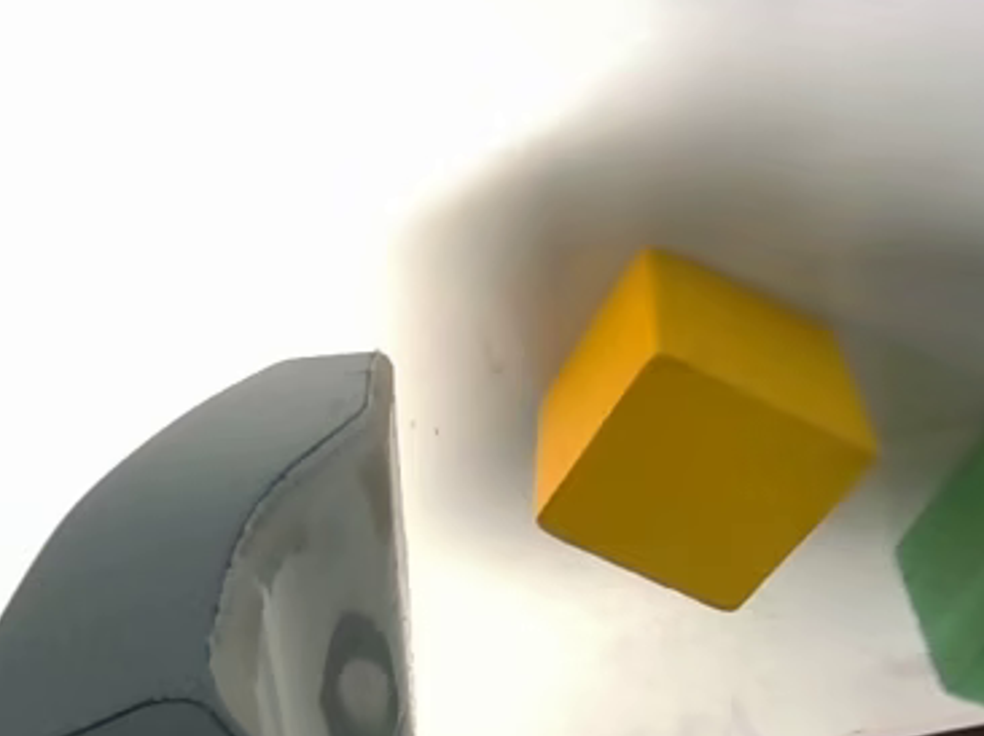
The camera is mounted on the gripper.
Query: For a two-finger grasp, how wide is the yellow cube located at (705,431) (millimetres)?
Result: 54 millimetres
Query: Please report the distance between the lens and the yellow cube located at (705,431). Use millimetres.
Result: 164 millimetres
